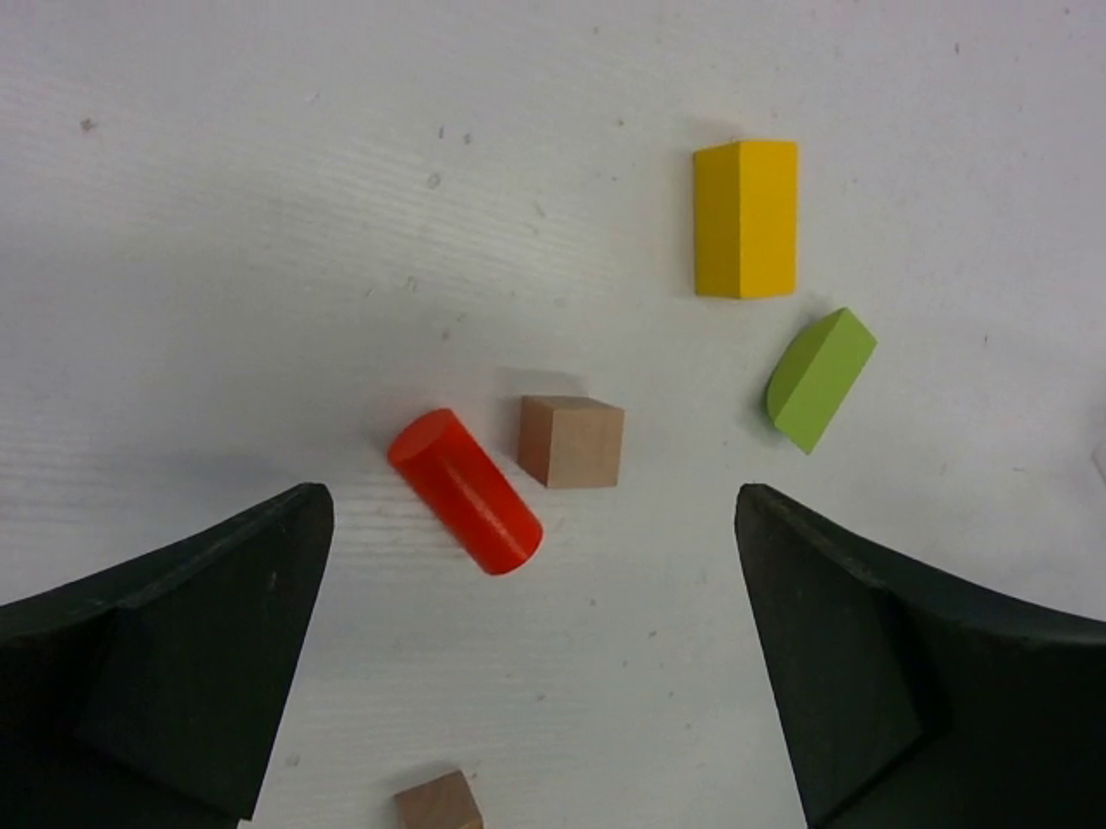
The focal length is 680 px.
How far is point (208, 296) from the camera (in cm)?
17.6
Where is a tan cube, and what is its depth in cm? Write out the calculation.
Location: (571, 436)
Edge pixels: (519, 441), (621, 444)
Size in the image = √((621 − 519)² + (444 − 441)²) = 102 px
Real size ≈ 3.3 cm
Depth = focal length × real size / size in the image = 680 × 3.3 / 102 = 22.0 cm
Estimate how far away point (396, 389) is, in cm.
20.3
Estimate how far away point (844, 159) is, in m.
0.259
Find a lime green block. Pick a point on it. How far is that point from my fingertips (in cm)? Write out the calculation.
Where the fingertips would meet: at (526, 531), depth ≈ 14.8 cm
Lime green block: at (819, 367), depth ≈ 25.3 cm
Forward = object depth − fingertip depth = 25.3 − 14.8 = 10.5 cm
Right of the fingertips ≈ 10.5 cm
Down from the fingertips ≈ -4.4 cm
Distance = √(forward² + right² + down²) = √(10.5² + 10.5² + (-4.4)²) = 15.5 cm
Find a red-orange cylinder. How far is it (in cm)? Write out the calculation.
Location: (439, 458)
Edge pixels: (410, 424), (526, 561)
Size in the image = √((526 − 410)² + (561 − 424)²) = 180 px
Real size ≈ 5.5 cm
Depth = focal length × real size / size in the image = 680 × 5.5 / 180 = 20.8 cm
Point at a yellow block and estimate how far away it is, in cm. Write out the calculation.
Location: (747, 180)
Edge pixels: (746, 142), (746, 297)
Size in the image = 297 − 142 = 155 px
Real size ≈ 4.9 cm
Depth = focal length × real size / size in the image = 680 × 4.9 / 155 = 21.5 cm
